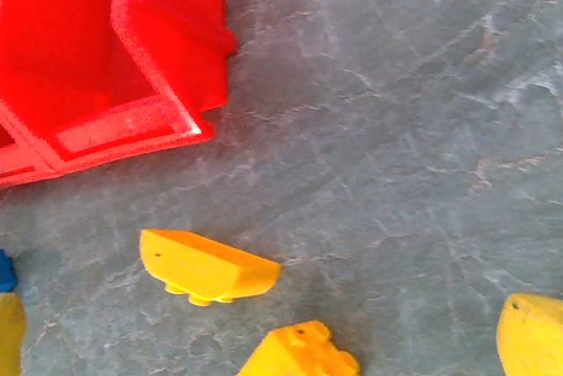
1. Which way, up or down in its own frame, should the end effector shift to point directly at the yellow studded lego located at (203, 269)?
down
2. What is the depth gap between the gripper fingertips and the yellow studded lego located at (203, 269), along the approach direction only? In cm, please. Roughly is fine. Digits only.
9
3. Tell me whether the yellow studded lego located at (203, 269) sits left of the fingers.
yes
